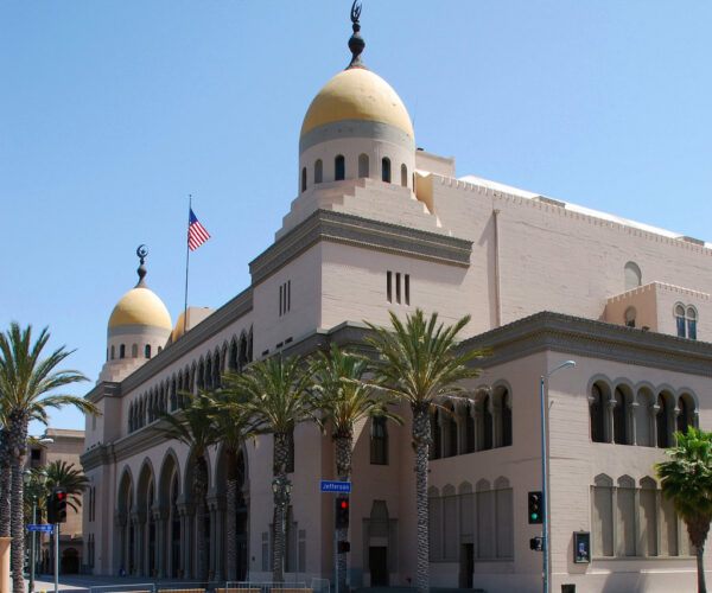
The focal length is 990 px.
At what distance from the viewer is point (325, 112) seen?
2045 inches

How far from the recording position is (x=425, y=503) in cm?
3778

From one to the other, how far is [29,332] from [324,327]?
13229 mm

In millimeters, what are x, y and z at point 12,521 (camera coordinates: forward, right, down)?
(42594, -14777, 9672)

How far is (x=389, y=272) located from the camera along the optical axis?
161ft

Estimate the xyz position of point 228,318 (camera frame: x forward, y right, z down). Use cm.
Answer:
(6150, -792, 136)

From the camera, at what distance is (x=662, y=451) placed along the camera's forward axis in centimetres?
4147

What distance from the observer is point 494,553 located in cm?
4069

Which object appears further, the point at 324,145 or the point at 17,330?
the point at 324,145

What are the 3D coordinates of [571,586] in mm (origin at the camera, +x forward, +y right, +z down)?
(37250, 8102, 10914)

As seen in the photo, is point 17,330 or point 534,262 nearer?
point 17,330

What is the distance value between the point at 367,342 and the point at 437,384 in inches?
255

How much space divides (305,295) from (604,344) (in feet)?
50.0

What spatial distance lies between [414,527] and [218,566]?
1665 centimetres

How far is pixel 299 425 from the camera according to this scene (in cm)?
4750

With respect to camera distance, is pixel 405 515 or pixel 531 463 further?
pixel 405 515

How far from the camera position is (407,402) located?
47.2 meters

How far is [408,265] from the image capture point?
4959 centimetres

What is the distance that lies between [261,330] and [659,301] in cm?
2104

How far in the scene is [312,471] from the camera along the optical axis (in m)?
45.7

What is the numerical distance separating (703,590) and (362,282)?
67.2ft
